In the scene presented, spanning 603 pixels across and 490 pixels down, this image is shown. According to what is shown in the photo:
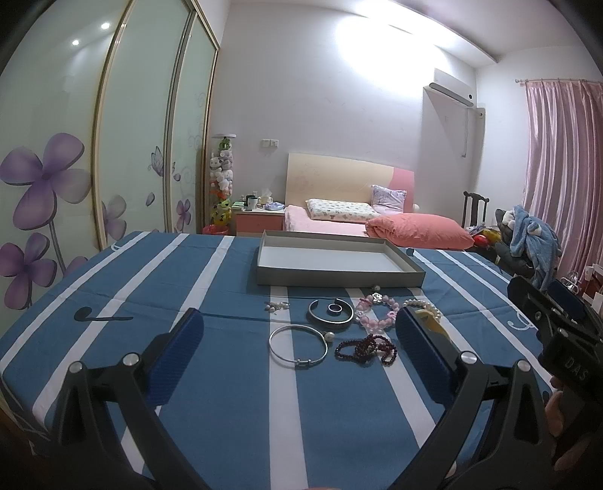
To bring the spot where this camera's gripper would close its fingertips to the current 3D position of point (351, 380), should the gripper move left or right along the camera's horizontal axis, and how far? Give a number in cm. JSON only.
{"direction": "right", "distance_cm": 5.5}

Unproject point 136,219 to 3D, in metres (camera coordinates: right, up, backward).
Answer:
(-0.950, 0.153, -1.088)

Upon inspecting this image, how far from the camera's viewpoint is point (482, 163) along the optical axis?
2.335 meters

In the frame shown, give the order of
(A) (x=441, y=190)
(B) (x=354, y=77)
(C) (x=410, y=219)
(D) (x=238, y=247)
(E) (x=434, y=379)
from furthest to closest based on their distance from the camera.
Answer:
(A) (x=441, y=190)
(B) (x=354, y=77)
(C) (x=410, y=219)
(D) (x=238, y=247)
(E) (x=434, y=379)

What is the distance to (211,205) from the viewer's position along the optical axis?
7.334ft

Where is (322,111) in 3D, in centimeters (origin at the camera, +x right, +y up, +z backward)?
(22.3, 142.6, -216.1)

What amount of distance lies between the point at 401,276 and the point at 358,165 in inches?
85.97

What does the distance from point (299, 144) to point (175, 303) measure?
2.272 metres

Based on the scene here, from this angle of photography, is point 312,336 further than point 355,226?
No

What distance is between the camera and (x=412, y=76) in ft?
6.742

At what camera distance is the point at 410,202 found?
2468 mm

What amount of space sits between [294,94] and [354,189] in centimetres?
122.1

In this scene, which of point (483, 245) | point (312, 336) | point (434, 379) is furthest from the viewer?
point (483, 245)

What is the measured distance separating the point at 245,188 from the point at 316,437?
2406 millimetres

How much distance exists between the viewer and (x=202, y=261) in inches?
17.64

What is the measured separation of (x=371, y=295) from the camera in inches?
15.19

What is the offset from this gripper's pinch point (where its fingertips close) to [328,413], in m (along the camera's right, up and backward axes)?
(0.026, -0.122, -0.044)

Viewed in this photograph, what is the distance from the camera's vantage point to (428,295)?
394mm

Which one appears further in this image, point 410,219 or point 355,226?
point 355,226

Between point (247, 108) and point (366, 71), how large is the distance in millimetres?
1433

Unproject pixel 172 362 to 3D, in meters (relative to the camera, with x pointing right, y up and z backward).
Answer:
(-0.051, -0.046, -0.074)

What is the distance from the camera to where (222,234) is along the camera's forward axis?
6.753 feet

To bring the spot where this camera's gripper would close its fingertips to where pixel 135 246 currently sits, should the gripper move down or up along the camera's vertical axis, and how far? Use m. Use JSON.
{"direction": "up", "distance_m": 0.033}

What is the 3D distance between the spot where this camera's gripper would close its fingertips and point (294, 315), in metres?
0.200

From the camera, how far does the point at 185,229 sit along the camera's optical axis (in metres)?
1.868

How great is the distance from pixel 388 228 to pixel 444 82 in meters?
2.357

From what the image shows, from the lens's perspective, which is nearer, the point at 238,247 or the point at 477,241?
the point at 238,247
